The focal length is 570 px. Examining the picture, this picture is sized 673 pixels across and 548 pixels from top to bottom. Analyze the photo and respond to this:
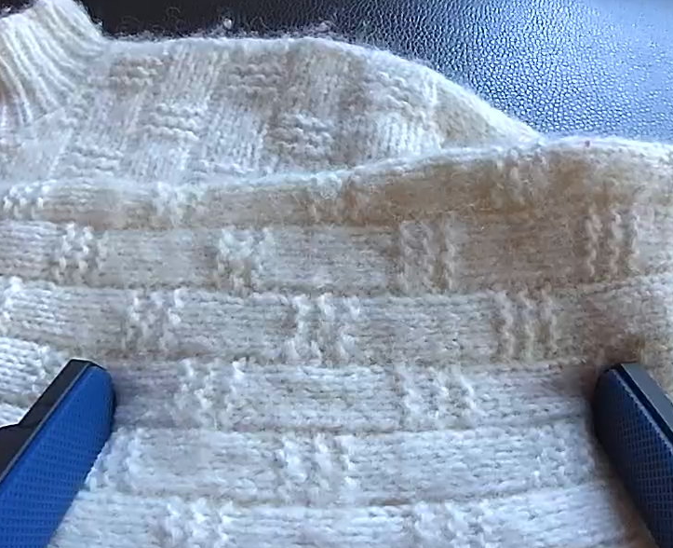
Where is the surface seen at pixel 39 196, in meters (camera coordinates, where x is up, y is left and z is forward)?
(0.018, 0.077, 0.135)

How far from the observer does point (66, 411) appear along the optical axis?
0.320 ft

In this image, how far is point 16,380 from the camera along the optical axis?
114 mm

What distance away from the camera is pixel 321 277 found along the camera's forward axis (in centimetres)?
12.2

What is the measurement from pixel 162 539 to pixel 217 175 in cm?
9.4

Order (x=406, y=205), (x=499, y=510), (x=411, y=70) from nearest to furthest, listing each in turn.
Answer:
1. (x=499, y=510)
2. (x=406, y=205)
3. (x=411, y=70)

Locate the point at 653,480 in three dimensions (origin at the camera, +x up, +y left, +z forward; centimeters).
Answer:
(-3.8, -5.5, 8.7)

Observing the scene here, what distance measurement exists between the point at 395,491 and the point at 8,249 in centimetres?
10.6

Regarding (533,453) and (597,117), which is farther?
(597,117)

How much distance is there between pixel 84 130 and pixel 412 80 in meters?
0.104

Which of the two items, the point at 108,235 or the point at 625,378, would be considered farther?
the point at 108,235

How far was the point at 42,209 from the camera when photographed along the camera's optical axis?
0.434ft

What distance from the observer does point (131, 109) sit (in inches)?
6.76

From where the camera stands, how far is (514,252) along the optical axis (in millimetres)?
117

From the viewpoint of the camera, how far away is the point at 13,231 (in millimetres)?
131

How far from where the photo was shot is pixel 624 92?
0.193 m

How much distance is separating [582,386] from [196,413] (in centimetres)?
7.8

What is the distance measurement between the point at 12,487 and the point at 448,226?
0.319ft

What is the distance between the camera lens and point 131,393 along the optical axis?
0.380 ft

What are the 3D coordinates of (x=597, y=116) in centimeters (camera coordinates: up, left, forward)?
(5.4, -9.3, 18.6)

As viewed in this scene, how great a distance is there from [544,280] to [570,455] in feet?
0.120

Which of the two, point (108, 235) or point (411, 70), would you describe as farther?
point (411, 70)

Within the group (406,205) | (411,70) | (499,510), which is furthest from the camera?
(411,70)
